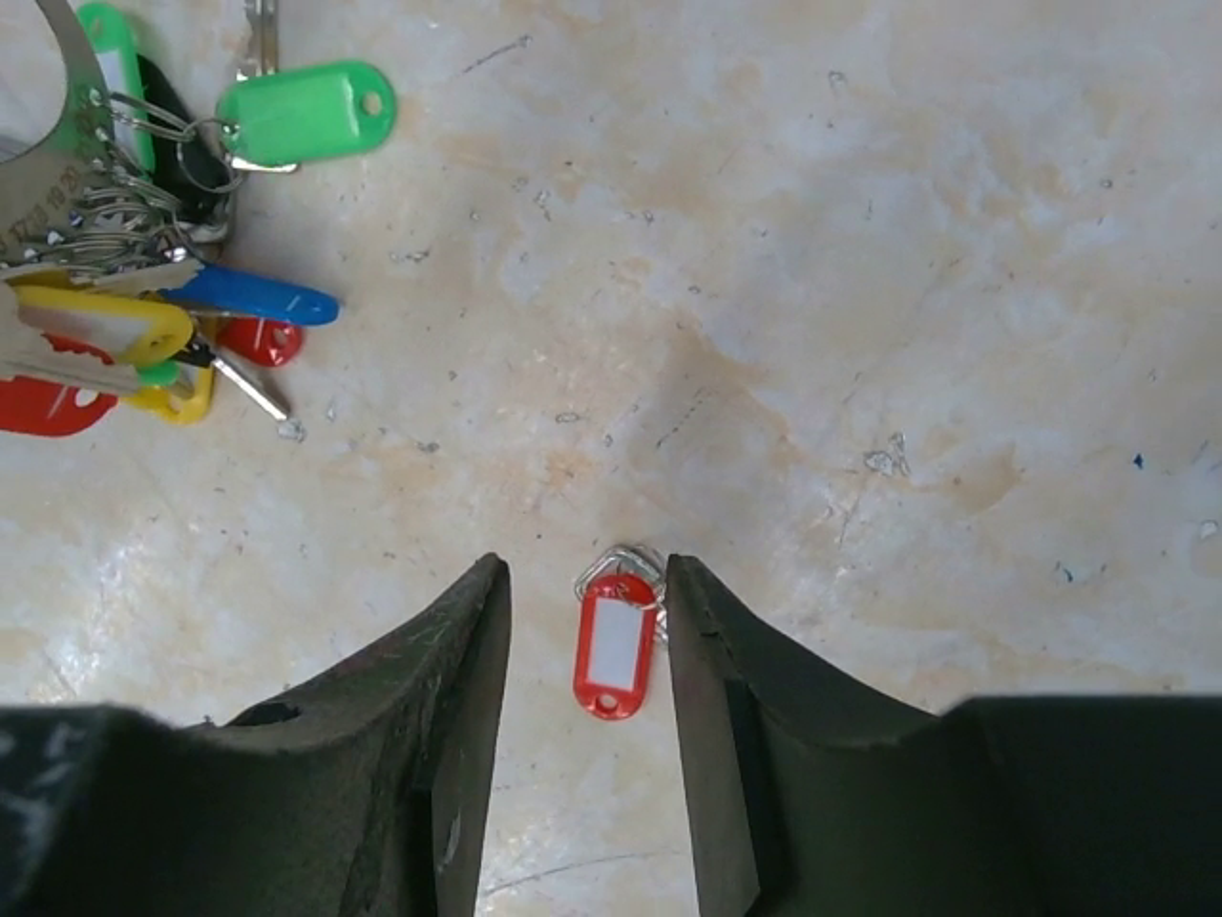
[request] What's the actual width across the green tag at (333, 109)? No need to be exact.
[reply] 1 inch
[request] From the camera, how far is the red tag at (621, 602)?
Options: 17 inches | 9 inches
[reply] 9 inches
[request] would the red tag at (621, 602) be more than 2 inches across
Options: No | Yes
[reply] No
